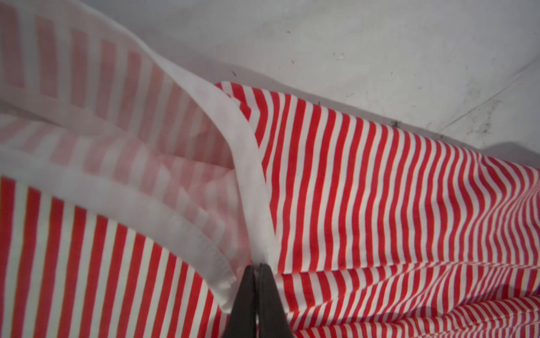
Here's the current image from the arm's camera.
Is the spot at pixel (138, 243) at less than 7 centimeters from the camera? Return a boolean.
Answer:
false
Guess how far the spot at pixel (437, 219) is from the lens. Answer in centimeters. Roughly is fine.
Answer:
15
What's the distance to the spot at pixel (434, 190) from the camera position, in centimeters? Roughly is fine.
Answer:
15
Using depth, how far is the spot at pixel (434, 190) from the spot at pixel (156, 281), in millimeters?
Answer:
182
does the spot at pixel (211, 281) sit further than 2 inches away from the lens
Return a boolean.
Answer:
true
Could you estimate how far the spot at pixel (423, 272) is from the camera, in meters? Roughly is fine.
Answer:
0.16
